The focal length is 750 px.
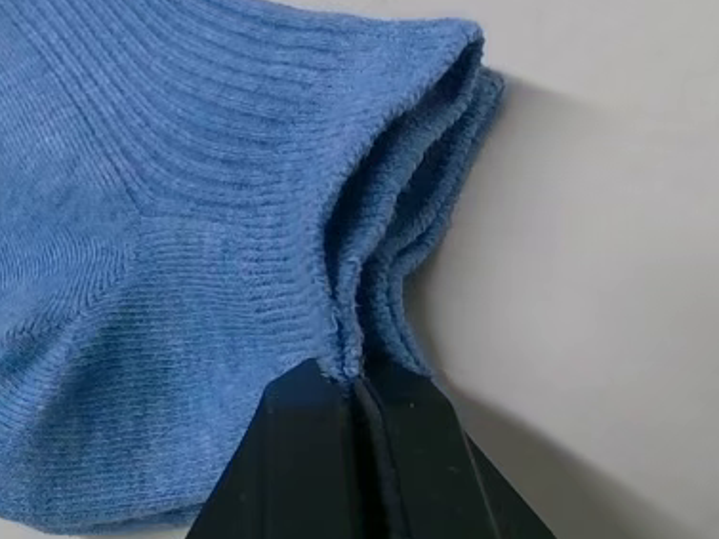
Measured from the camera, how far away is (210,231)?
11.8 centimetres

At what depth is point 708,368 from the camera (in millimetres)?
97

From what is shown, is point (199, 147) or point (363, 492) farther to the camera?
point (199, 147)

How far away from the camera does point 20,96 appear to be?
15.2 cm

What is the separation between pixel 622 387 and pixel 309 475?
0.049 meters

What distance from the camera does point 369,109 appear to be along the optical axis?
106mm

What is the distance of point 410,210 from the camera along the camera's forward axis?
10.8cm

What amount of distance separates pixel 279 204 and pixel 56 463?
0.052 metres

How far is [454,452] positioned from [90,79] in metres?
0.111

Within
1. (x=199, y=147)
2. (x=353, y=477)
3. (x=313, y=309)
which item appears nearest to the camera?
(x=353, y=477)

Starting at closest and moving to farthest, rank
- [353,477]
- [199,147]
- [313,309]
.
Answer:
[353,477], [313,309], [199,147]

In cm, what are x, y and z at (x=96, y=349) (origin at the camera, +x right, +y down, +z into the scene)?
(-4.1, 1.2, 11.2)

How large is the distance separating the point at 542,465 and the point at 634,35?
65 mm

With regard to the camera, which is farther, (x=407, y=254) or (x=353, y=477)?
(x=407, y=254)

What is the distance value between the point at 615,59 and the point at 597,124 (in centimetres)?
1.1

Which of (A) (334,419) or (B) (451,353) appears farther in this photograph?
(B) (451,353)

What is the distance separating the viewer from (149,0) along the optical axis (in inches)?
5.77

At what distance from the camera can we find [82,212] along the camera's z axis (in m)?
0.134

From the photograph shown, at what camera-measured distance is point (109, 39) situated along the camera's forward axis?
14.8cm

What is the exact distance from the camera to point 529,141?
0.113 meters

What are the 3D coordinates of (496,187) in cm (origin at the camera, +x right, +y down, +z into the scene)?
(2.0, -1.2, 11.2)

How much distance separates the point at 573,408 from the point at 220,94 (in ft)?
0.251

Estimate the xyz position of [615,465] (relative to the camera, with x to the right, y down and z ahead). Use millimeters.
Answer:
(32, 25, 96)
